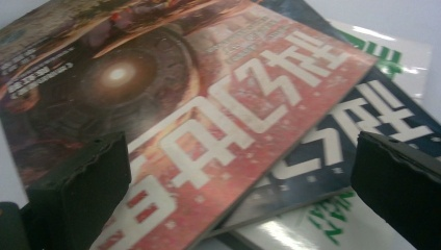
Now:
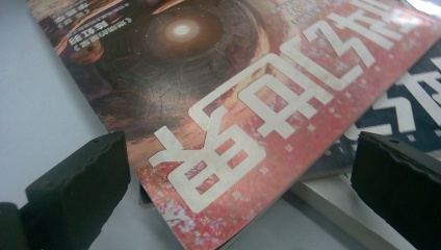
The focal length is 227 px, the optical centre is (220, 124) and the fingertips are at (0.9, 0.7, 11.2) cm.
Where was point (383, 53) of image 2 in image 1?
[309, 91]
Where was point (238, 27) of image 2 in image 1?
[172, 69]
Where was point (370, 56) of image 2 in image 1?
[297, 95]
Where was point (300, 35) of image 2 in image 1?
[230, 75]
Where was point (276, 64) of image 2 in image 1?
[202, 107]
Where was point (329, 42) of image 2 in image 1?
[258, 81]
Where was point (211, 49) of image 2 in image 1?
[142, 94]
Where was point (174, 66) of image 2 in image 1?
[103, 112]
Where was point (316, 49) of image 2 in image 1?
[244, 89]
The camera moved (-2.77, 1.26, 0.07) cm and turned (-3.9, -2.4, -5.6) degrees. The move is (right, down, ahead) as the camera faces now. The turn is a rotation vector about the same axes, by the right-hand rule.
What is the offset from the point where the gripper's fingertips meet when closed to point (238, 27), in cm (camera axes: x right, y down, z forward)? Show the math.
Match in image 1: (172, 69)
Lens distortion: small
Without the rotation = (172, 69) rotated by (3.9, 2.4, 5.6) degrees = (187, 49)
Parallax in x = 187 - 238 = -51 px
Pixels from centre = 187 - 220 = -33 px
Depth = (focal length * move right - pixels from centre * move ahead) / parallax = (227 * (-2.77) - (-33) * 0.07) / (-51) = (-628.79 - (-2.31)) / (-51) = -626.48 / (-51) = 12.3 cm
Right of the camera = (x - centre x) * depth / focal length = (238 - 220) * 12.3 / 227 = 1.0 cm
Down from the camera = (y - centre y) * depth / focal length = (27 - 124) * 12.3 / 227 = -5.3 cm
Offset = (right, down, depth) - fingertips = (1.0, -5.3, 12.3) - (0.9, 0.7, 11.2) = (0.1, -6.0, 1.1) cm
Between the fingers? no
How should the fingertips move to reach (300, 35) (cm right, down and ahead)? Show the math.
Match in image 1: (230, 75)
Lens distortion: small
Without the rotation = (230, 75) rotated by (3.9, 2.4, 5.6) degrees = (245, 60)
Parallax in x = 245 - 300 = -55 px
Pixels from centre = 245 - 220 = 25 px
Depth = (focal length * move right - pixels from centre * move ahead) / parallax = (227 * (-2.77) - 25 * 0.07) / (-55) = (-628.79 - 1.75) / (-55) = -630.54 / (-55) = 11.5 cm
Right of the camera = (x - centre x) * depth / focal length = (300 - 220) * 11.5 / 227 = 4.1 cm
Down from the camera = (y - centre y) * depth / focal length = (35 - 124) * 11.5 / 227 = -4.5 cm
Offset = (right, down, depth) - fingertips = (4.1, -4.5, 11.5) - (0.9, 0.7, 11.2) = (3.2, -5.2, 0.3) cm
Between the fingers? no
